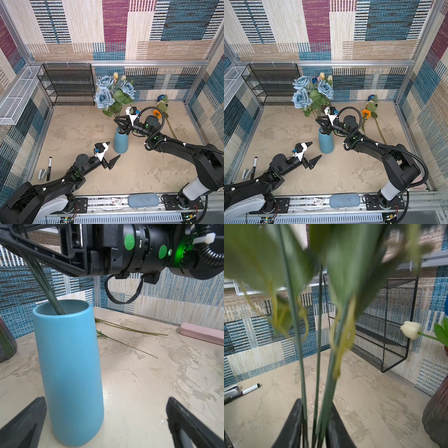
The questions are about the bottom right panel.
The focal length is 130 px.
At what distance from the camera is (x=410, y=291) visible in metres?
0.438

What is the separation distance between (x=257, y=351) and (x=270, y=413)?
0.313 metres

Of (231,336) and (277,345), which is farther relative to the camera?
(277,345)

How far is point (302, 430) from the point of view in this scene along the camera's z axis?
0.253 ft

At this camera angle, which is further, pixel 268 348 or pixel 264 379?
pixel 268 348

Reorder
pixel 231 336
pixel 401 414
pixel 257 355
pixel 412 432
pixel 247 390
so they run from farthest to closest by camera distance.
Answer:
1. pixel 257 355
2. pixel 231 336
3. pixel 247 390
4. pixel 401 414
5. pixel 412 432

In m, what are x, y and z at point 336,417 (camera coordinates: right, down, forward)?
(0.000, 0.044, 0.074)

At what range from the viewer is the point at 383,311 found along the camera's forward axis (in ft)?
1.825

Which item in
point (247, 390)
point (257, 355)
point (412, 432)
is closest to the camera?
point (412, 432)

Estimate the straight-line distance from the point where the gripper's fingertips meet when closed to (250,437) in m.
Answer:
0.385

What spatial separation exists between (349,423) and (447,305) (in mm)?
348

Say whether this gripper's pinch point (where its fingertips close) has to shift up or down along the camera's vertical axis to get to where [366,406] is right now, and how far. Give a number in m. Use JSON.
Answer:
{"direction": "down", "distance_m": 0.160}

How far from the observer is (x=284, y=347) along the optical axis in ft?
2.170

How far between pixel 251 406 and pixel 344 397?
330 millimetres

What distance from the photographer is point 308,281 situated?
3.24 inches

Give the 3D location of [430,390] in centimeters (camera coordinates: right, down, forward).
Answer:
(31.0, 17.4, 49.2)

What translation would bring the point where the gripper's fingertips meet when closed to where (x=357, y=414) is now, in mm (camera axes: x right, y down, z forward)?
(78, 173, 307)

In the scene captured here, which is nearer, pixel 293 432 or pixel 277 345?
pixel 293 432

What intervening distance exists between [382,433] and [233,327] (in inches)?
25.61

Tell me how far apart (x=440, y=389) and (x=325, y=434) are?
360 mm

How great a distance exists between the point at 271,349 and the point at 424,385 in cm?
66.1

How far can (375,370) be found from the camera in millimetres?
584

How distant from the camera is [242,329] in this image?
516 millimetres

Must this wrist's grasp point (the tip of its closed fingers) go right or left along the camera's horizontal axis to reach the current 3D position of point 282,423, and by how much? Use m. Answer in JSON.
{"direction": "left", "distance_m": 0.145}

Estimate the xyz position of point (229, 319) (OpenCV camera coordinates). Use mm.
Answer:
(-462, -66, 476)

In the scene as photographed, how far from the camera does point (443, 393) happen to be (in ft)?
1.071

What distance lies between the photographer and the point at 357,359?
652 mm
